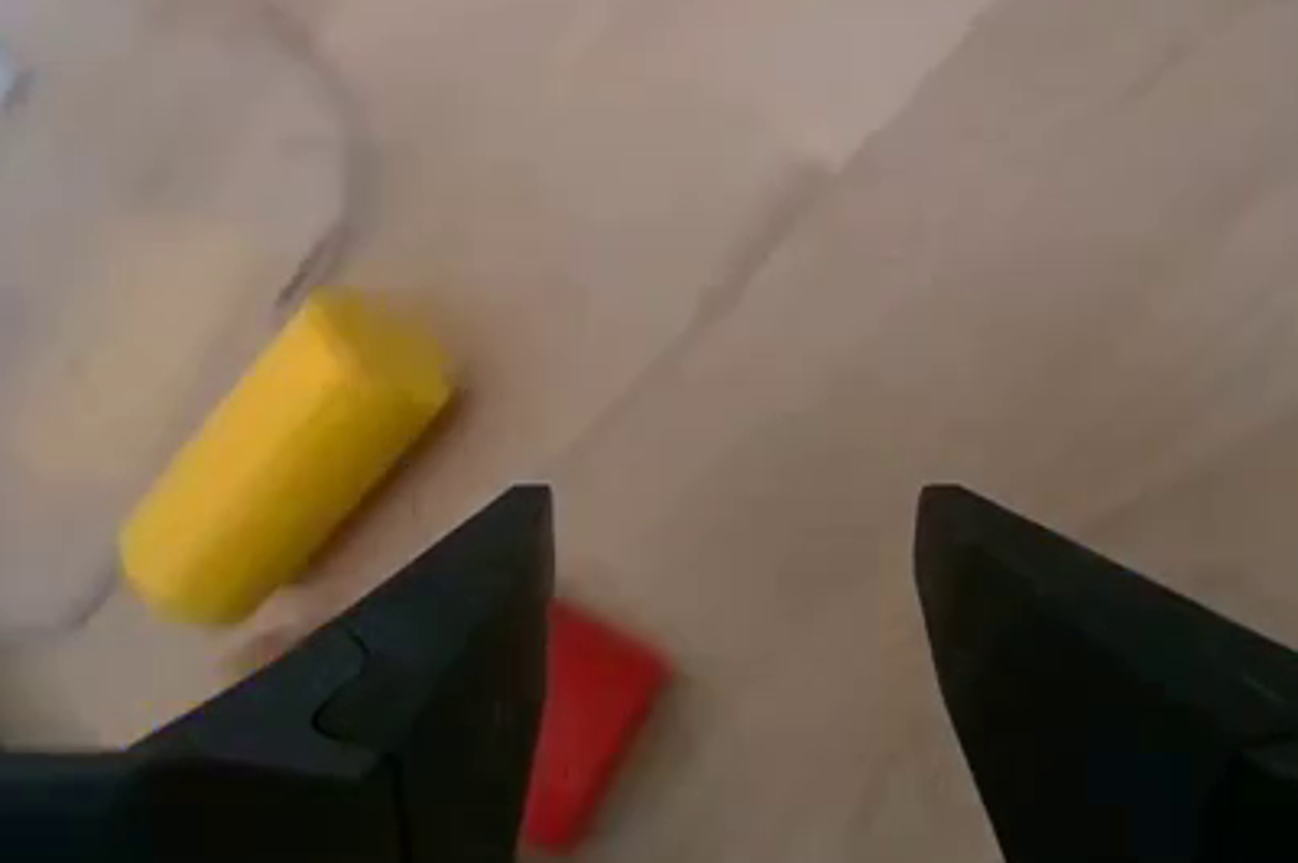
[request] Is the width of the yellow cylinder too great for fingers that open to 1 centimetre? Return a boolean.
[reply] True
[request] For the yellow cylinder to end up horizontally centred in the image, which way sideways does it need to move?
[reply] right
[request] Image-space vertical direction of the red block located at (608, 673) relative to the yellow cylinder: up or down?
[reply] down
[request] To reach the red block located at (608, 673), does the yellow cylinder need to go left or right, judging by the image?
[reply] right
